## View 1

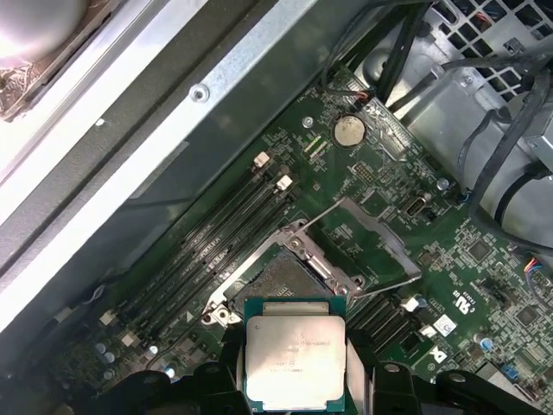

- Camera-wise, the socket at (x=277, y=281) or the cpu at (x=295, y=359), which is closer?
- The cpu
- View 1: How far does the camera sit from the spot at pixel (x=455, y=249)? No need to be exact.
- About 24cm
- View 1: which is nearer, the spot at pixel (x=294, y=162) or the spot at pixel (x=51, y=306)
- The spot at pixel (x=51, y=306)
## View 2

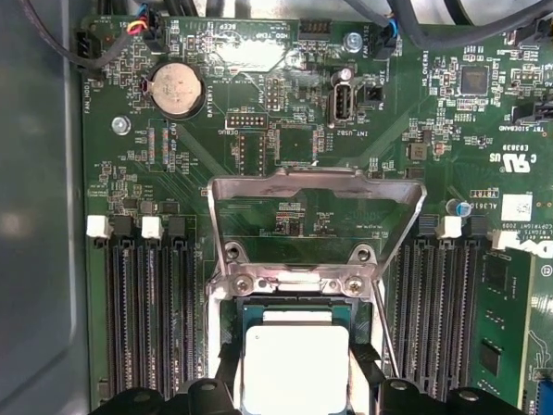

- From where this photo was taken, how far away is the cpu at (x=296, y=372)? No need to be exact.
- About 15cm
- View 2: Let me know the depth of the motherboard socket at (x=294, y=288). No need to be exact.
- About 15cm
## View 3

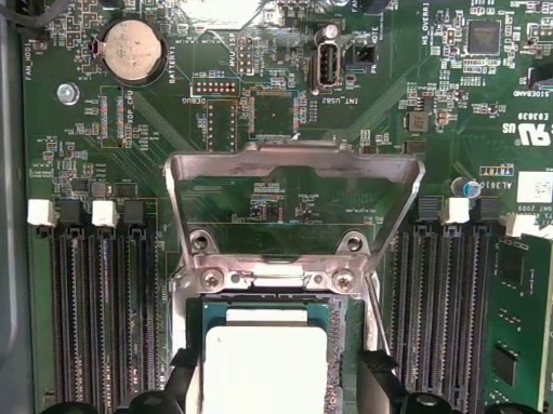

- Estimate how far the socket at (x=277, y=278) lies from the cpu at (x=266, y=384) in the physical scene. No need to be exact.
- About 4cm
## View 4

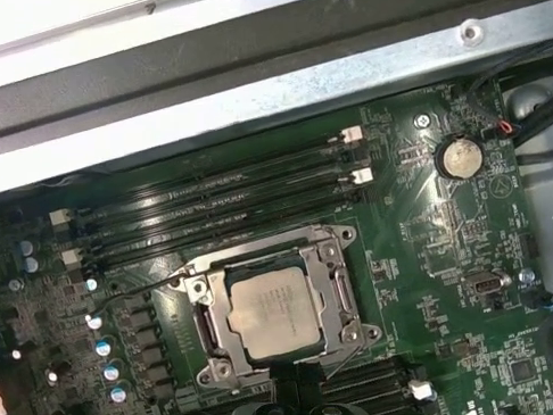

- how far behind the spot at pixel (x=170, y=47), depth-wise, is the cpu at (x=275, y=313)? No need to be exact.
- About 15cm
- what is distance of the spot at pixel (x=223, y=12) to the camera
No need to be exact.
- About 25cm
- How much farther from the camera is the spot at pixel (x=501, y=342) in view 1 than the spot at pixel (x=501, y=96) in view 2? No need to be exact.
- 9cm
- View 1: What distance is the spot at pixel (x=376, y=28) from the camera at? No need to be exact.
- About 24cm
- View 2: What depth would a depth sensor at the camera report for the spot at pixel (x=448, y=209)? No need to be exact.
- About 16cm
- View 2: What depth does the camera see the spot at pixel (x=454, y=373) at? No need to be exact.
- About 16cm
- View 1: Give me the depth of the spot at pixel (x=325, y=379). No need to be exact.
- About 14cm
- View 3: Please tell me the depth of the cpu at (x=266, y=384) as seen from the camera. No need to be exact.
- About 15cm
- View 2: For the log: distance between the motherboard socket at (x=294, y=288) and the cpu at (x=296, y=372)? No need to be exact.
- About 3cm
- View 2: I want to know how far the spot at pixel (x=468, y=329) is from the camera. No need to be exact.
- About 16cm
